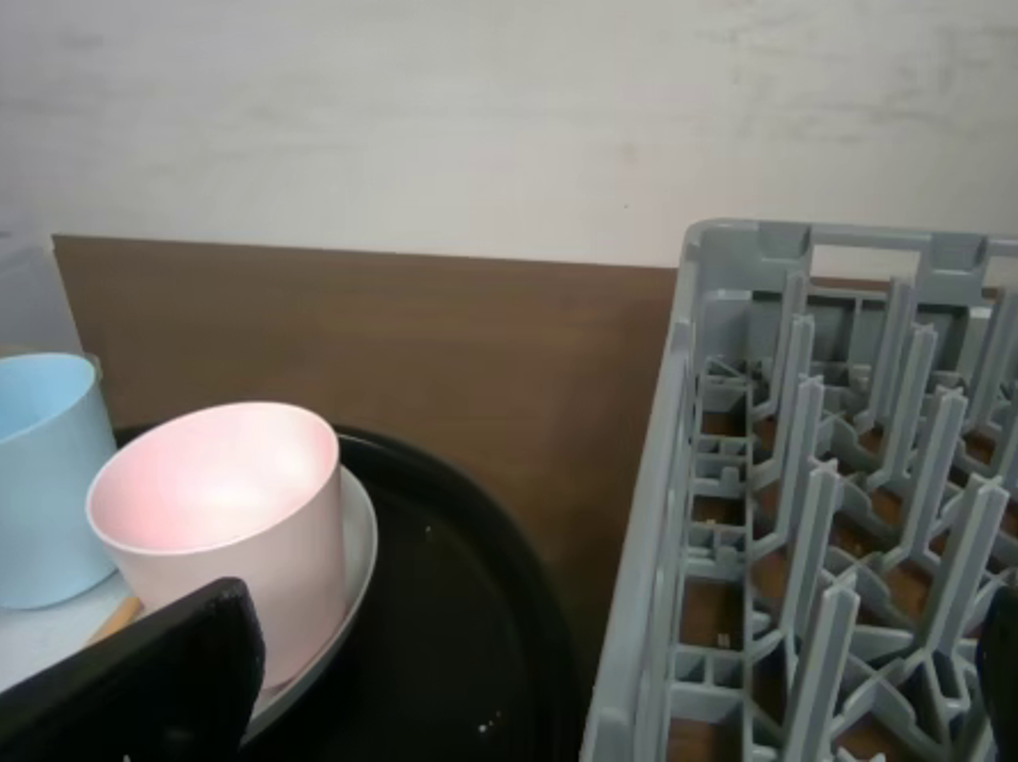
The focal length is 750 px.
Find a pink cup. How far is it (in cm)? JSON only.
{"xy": [216, 495], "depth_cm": 27.5}
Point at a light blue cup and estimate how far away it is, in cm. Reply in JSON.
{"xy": [28, 454], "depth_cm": 25.9}
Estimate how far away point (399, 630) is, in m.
0.294
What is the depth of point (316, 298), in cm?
57.4
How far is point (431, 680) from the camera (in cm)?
27.4
